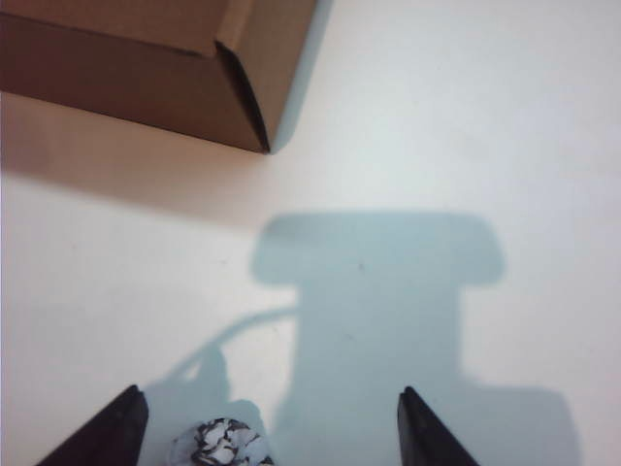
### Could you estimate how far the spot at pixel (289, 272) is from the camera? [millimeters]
151 mm

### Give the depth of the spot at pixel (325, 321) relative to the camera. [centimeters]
14.7 cm

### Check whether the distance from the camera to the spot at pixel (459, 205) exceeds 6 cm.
Yes

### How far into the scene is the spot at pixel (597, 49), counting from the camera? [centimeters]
15.9 cm

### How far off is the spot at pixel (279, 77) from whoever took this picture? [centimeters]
14.2 cm

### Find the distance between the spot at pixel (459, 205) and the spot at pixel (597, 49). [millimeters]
77 mm

